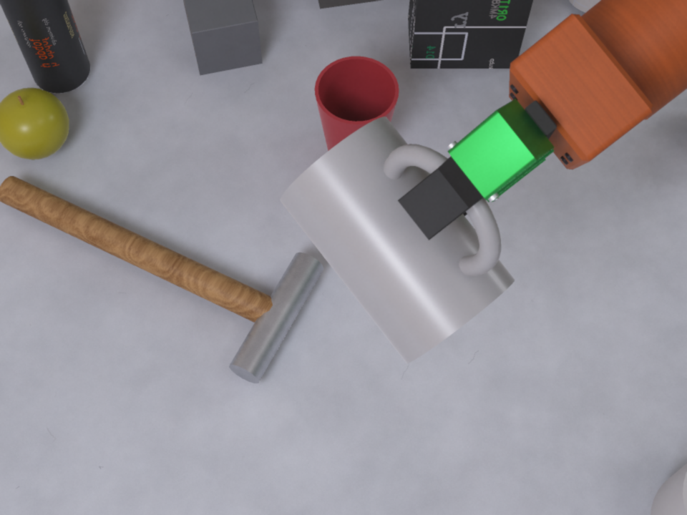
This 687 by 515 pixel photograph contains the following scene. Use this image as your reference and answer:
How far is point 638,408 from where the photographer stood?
0.761m

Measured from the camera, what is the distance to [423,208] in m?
0.420

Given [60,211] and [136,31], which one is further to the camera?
[136,31]

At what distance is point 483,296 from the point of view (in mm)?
452

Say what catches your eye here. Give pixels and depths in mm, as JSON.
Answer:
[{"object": "cup", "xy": [353, 96], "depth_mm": 844}, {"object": "mug", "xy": [389, 243], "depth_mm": 452}]

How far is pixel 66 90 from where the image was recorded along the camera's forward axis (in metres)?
0.888

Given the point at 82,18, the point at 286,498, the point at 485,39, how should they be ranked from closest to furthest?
1. the point at 286,498
2. the point at 485,39
3. the point at 82,18

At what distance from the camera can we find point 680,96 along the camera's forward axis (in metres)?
0.899

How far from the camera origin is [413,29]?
0.877 m

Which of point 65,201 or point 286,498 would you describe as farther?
point 65,201

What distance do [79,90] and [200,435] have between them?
35.4 cm

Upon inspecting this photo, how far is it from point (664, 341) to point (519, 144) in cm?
45.7

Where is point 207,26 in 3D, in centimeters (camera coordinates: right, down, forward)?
(-12.0, -20.3, 85.5)

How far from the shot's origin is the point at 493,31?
864 mm

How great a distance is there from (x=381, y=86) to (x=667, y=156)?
268 mm

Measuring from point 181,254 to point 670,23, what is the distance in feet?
1.562

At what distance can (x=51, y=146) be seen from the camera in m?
0.834

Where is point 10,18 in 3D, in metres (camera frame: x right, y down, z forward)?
(-0.277, -0.199, 0.806)
